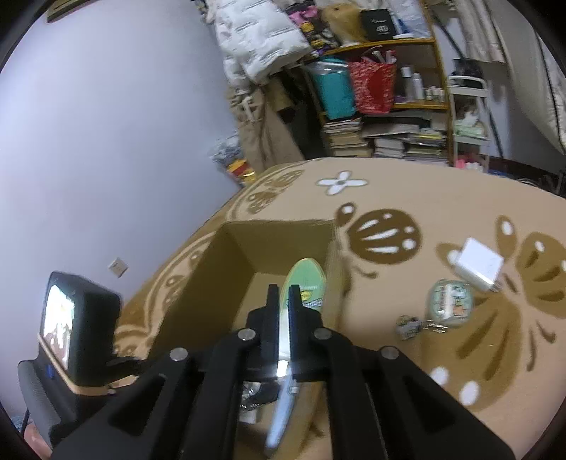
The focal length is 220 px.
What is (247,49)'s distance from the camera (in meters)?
0.619

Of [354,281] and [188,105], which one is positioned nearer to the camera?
[354,281]

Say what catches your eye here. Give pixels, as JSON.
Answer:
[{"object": "white charger", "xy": [479, 263]}]

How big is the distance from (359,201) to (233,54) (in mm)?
876

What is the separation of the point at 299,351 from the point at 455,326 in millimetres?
224

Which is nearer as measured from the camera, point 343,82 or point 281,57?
point 281,57

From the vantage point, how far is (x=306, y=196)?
450 millimetres

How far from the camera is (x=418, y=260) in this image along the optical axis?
0.820 ft

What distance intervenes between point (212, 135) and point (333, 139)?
727 mm

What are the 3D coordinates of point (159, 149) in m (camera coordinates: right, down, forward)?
(-0.674, -0.473, 1.007)

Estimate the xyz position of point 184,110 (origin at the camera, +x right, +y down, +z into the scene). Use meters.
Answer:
(-0.570, -0.733, 1.040)

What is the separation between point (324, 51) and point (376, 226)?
3.169 ft

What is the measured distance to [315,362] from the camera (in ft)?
0.221

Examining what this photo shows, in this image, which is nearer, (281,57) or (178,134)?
(281,57)

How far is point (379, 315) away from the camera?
0.744ft

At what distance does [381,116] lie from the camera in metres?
0.926

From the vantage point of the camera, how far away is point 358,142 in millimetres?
1021

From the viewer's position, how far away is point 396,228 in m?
0.301
